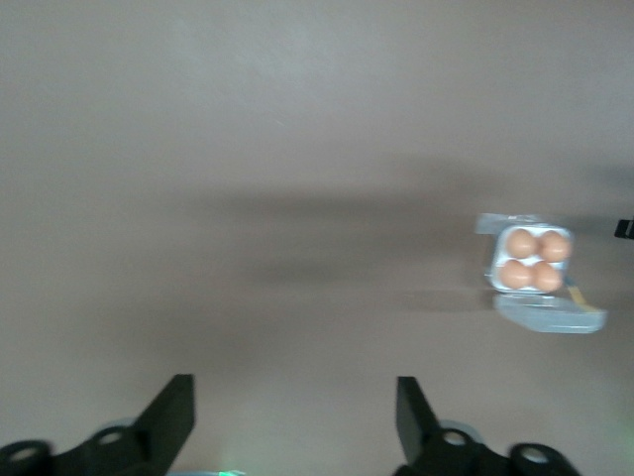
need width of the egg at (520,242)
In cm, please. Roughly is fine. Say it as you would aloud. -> four centimetres
